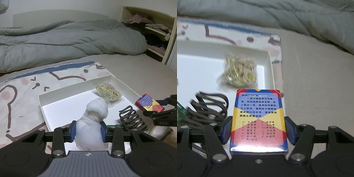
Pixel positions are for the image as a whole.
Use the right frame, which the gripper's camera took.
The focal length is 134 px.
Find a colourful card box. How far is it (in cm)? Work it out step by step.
Pixel: (259, 117)
Endpoints: (232, 120), (284, 121)
Size in the image = sqrt((284 - 232)^2 + (121 - 120)^2) = 52 px
True size ≈ 4.9 cm
Depth = focal length * true size / size in the image = 134 * 4.9 / 52 = 12.6 cm
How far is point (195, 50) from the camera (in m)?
0.327
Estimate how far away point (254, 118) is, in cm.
12.5
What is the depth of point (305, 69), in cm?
42.1
